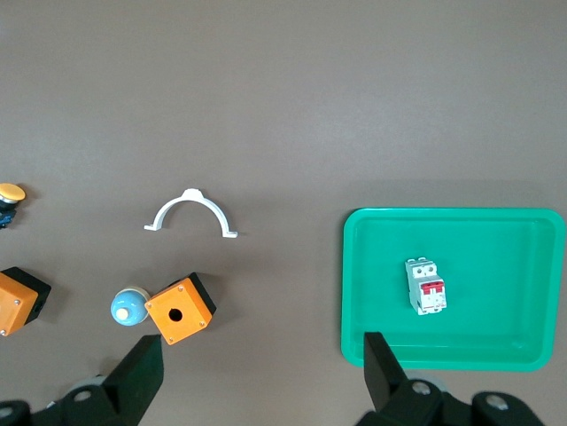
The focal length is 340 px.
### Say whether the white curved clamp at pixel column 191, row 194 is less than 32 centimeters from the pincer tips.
nope

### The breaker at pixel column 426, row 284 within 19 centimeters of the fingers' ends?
nope

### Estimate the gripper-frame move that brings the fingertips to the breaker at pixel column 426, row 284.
right 21.6 centimeters, then down 7.8 centimeters, then forward 31.8 centimeters

